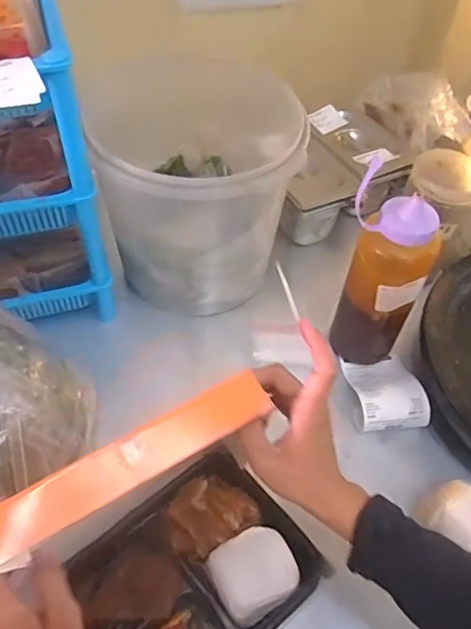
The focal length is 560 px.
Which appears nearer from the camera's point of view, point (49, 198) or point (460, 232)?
point (49, 198)

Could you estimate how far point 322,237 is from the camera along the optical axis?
810 mm

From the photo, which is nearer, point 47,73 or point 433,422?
point 47,73

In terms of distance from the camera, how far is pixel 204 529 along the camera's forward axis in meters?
0.527

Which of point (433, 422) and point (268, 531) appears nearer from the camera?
point (268, 531)

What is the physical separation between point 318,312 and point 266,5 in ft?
1.662

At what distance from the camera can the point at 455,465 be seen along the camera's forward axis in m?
0.632

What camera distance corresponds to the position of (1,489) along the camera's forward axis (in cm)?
45.4

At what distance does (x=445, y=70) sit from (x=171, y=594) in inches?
36.70

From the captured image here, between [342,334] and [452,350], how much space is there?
13.3 centimetres

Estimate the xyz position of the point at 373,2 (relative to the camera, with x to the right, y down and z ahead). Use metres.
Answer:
(0.230, -0.510, 0.931)

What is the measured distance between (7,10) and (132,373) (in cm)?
40.4

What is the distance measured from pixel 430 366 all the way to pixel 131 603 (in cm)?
39.7

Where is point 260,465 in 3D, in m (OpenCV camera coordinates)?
(0.021, 0.121, 0.435)

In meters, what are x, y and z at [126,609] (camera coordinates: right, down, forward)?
(-0.097, 0.266, 0.493)

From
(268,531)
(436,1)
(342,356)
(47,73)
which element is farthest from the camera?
(436,1)

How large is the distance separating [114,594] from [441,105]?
812mm

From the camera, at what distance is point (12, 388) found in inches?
19.04

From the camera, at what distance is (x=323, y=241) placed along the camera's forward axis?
81.8 centimetres

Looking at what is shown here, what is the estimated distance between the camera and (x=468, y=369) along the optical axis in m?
0.647

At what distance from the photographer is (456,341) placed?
669 millimetres

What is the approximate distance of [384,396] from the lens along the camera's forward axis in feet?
2.065

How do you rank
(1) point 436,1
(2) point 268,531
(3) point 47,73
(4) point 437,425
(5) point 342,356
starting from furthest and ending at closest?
(1) point 436,1
(5) point 342,356
(4) point 437,425
(2) point 268,531
(3) point 47,73
